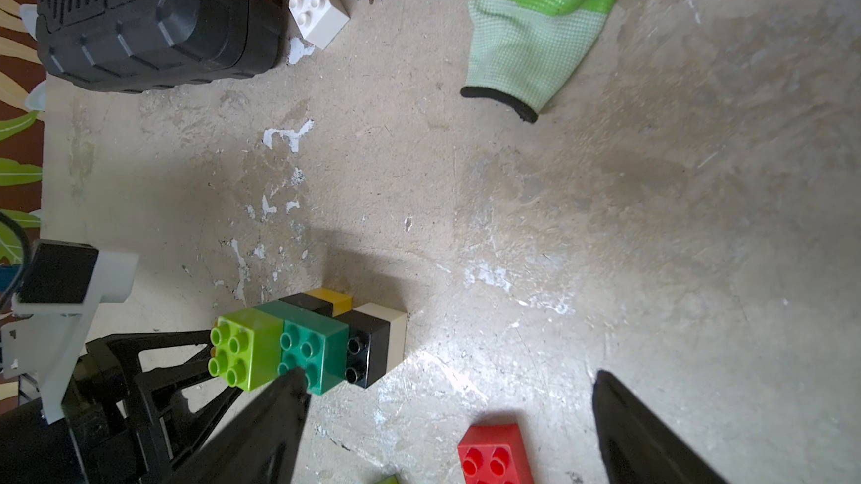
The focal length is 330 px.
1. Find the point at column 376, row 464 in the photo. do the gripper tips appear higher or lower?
higher
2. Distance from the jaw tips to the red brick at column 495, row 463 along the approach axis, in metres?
0.039m
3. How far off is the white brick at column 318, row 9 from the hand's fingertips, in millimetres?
245mm
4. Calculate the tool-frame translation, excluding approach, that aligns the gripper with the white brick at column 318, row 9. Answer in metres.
0.090m left and 0.096m up
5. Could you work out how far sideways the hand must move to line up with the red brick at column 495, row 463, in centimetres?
2.8cm right
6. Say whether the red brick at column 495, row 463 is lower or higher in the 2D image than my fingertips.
lower
